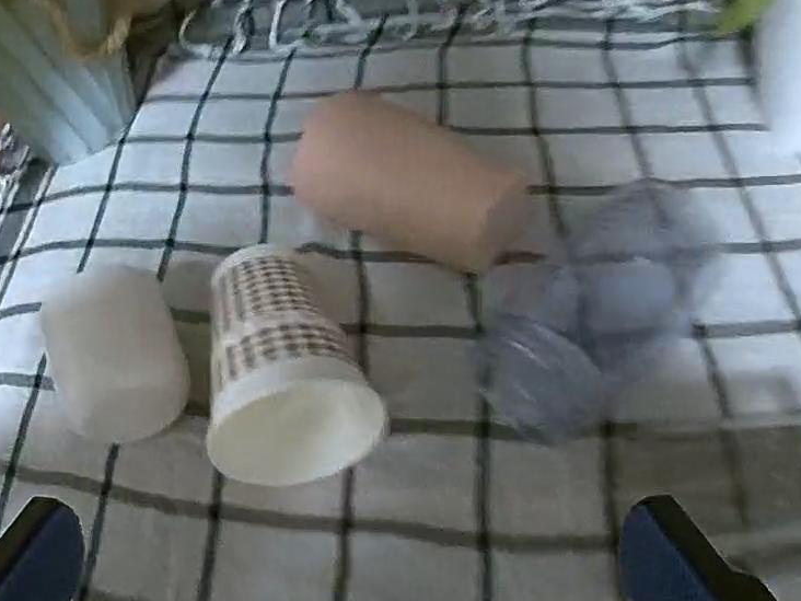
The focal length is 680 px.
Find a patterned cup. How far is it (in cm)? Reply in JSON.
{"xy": [293, 406], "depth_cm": 25.9}
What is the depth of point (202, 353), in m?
0.34
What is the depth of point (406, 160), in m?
0.32
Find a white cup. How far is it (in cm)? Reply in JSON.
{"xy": [117, 361], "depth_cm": 28.3}
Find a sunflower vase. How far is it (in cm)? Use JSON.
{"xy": [38, 60], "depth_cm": 39.3}
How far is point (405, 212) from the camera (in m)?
0.32
